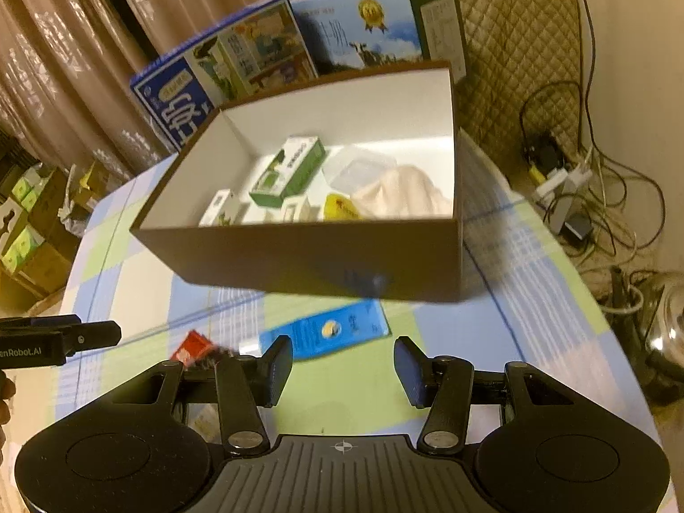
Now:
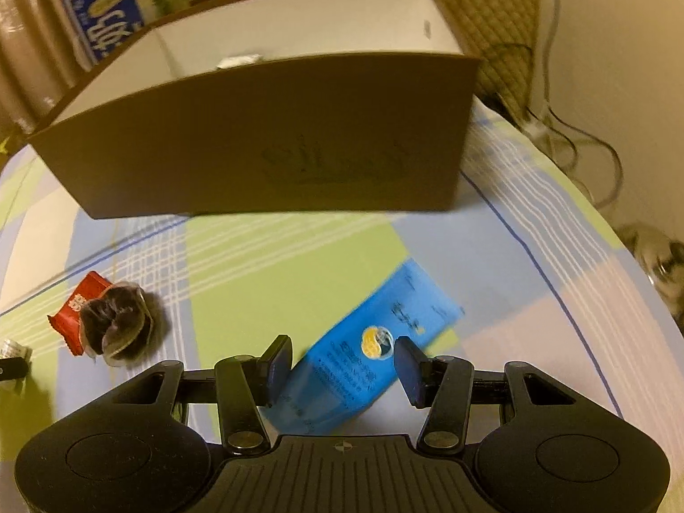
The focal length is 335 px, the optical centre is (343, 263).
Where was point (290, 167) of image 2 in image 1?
[336, 275]
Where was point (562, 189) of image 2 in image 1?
[562, 275]
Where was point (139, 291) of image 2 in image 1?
[230, 351]
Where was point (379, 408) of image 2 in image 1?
hidden
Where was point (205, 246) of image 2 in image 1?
[279, 319]
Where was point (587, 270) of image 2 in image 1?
[564, 353]
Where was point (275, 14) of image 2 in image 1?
[326, 102]
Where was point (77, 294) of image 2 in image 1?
[182, 349]
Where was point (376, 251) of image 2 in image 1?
[398, 334]
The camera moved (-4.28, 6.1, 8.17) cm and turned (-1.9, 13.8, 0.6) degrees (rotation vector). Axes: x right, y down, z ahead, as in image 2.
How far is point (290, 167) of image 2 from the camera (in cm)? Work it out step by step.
Match in image 1: (336, 275)
Lens distortion: small
With the camera's turn undone = (336, 275) rotated by (1.9, -13.8, -0.6) degrees = (253, 265)
Disparity in y = 265 − 167 = 98 px
Pixels from centre = 265 − 263 = 2 px
Depth = (focal length × move down − pixels from centre × move ahead) ÷ disparity = (335 × 6.1 − 2 × 8.17) ÷ 98 = (2043.5 − 16.34) ÷ 98 = 2027.16 ÷ 98 = 20.7 cm
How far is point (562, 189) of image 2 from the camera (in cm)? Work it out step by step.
Match in image 1: (562, 275)
Lens distortion: too large to triangulate
Estimated depth ≈ 22.7 cm
